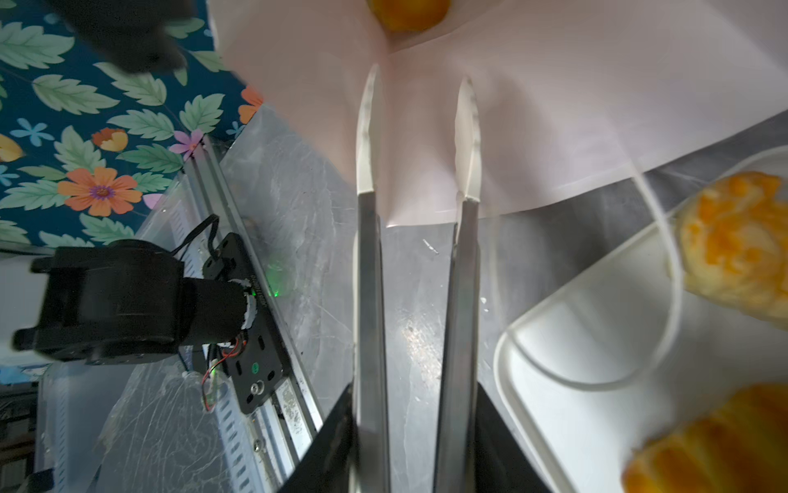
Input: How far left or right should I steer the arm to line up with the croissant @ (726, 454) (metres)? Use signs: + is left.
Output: -0.137
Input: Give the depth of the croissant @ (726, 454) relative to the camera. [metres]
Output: 0.119
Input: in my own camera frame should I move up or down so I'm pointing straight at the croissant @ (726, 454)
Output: down
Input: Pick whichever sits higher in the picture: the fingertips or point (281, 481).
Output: the fingertips
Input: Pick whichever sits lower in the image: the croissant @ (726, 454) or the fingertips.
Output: the croissant @ (726, 454)
